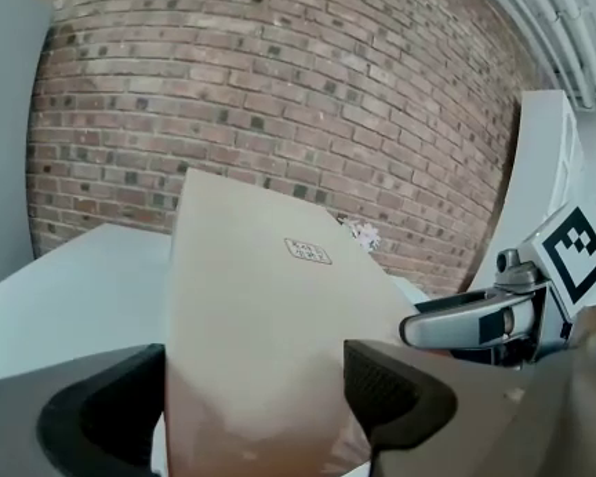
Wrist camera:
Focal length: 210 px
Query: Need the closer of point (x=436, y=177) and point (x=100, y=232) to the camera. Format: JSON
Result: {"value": "point (x=100, y=232)"}
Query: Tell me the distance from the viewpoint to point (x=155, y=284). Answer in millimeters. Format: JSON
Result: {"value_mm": 354}
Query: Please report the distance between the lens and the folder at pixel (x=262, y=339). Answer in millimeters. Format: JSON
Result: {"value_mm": 91}
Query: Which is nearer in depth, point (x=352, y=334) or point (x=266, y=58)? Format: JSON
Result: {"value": "point (x=352, y=334)"}
